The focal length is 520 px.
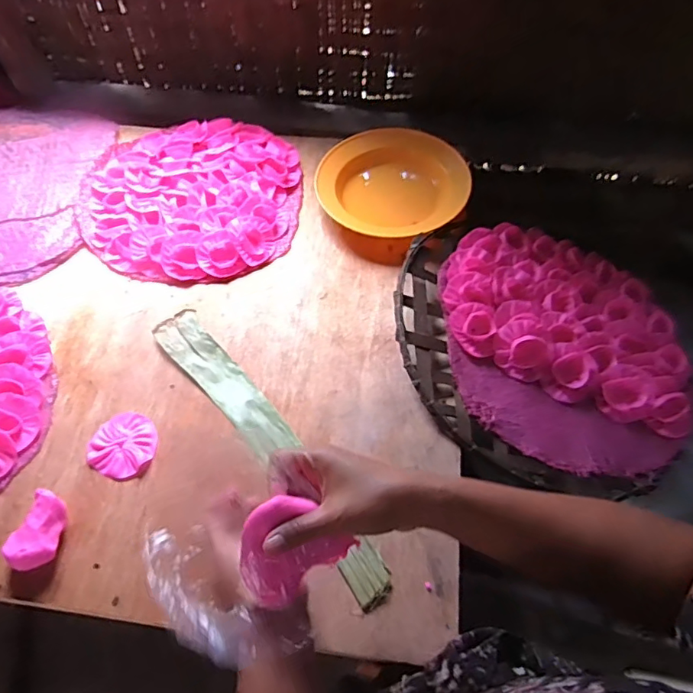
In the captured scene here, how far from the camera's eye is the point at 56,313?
67.3cm

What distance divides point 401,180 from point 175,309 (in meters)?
0.387

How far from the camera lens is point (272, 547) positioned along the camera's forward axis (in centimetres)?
36.8

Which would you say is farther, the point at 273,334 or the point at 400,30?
the point at 400,30

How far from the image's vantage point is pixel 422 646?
18.46 inches

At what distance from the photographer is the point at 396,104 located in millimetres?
966

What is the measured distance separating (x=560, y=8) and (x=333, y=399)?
2.223 feet

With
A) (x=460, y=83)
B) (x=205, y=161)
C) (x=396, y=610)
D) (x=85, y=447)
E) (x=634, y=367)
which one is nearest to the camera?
(x=396, y=610)

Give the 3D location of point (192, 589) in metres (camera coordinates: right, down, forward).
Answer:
(-0.116, 0.182, 0.375)

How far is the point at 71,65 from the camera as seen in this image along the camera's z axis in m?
1.019

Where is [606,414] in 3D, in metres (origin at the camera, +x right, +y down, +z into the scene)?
(0.314, 0.085, 0.649)

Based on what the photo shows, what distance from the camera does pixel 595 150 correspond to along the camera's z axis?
0.987m

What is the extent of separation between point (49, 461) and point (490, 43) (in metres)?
0.885

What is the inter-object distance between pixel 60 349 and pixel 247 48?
24.77 inches

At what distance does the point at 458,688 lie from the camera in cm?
41.1

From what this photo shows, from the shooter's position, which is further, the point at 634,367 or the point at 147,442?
the point at 634,367

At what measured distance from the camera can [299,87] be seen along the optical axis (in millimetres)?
986

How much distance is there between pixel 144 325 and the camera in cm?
67.6

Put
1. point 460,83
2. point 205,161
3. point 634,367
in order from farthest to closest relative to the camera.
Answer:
point 460,83, point 205,161, point 634,367

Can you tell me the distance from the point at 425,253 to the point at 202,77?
0.610 m

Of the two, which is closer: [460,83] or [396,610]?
[396,610]

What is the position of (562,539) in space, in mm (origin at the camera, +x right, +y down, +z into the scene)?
(151, 136, 368)

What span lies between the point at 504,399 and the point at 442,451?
0.337 ft
